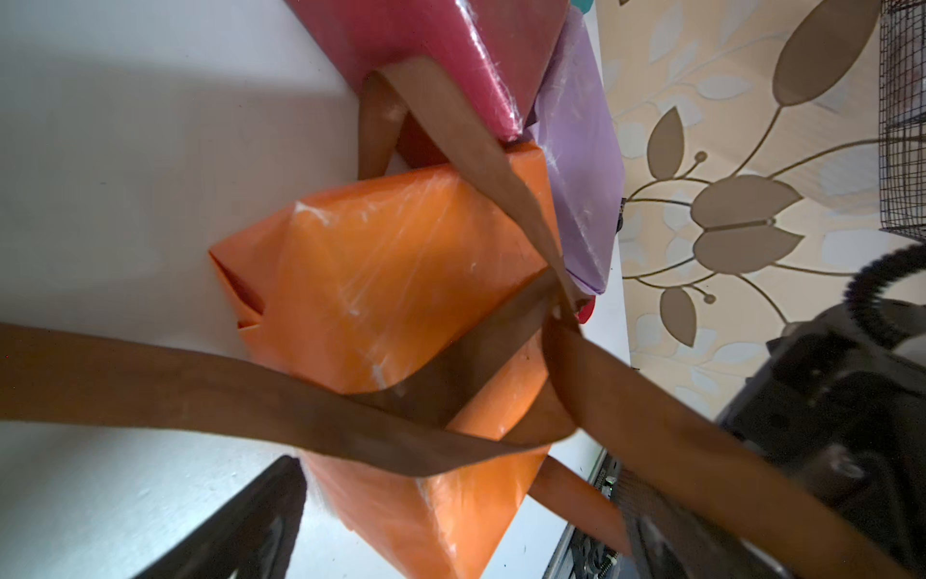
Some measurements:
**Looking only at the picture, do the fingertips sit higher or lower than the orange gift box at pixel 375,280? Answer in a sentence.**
In the picture, the fingertips appear lower than the orange gift box at pixel 375,280.

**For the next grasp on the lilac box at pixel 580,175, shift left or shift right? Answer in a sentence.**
Pretty sure it's right.

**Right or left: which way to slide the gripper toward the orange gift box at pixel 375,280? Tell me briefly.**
Left, that's it.

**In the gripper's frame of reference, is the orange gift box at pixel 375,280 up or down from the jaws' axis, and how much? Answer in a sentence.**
It's 5.0 cm up.

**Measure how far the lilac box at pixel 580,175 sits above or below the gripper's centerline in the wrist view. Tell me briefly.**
Should be 5.6 cm up.

